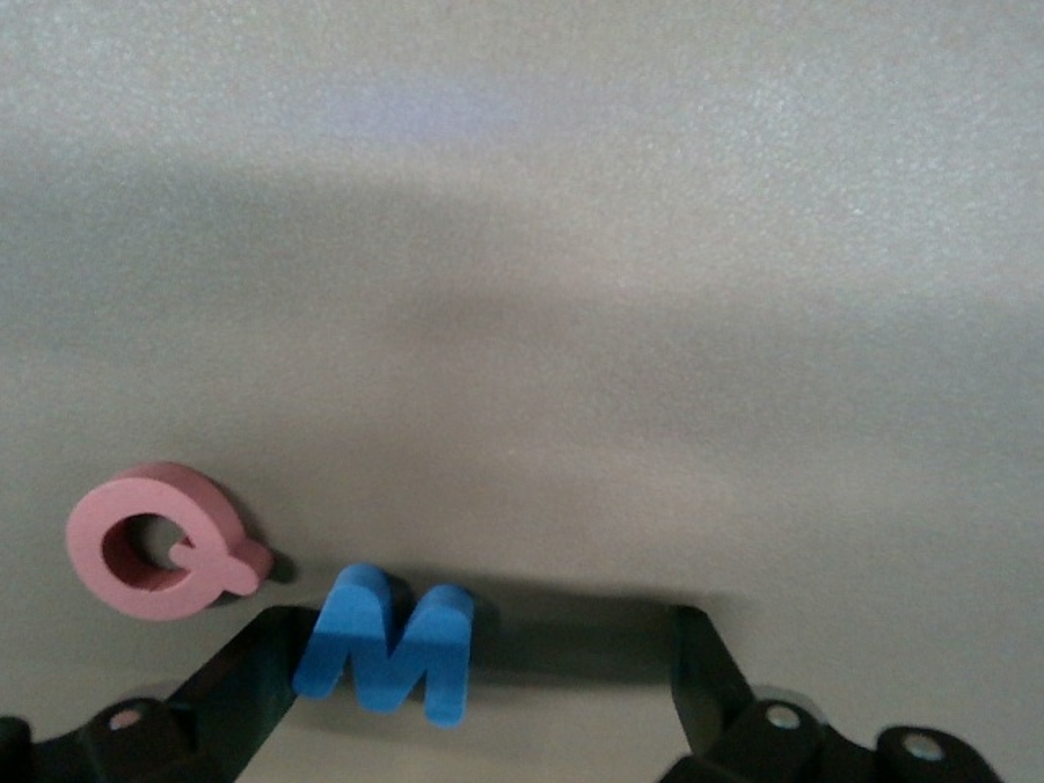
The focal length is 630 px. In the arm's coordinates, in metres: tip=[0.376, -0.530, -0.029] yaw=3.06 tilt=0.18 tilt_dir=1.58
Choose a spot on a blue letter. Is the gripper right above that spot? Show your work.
Blue letter: pixel (353, 627)
Where the gripper would land: (487, 637)
Gap right in the image: about -0.026 m
Gap up in the image: about 0.022 m
Image right, in the arm's axes = (cos(yaw), sin(yaw)) = (cos(3.06), sin(3.06)) = (-0.997, 0.082)
Image up, in the arm's axes = (-sin(yaw), cos(yaw)) = (-0.082, -0.997)
Move = gap right * image right + gap up * image up = -0.026 * (-0.997, 0.082) + 0.022 * (-0.082, -0.997) = (0.024, -0.024) m
Goal = tip + move = (0.376, -0.530) + (0.024, -0.024) = (0.400, -0.554) m
Length of the move = sqrt(0.024^2 + (-0.024)^2) = 0.034 m
Lined up (within 0.02 m)? 0.034 >= 0.02, so no
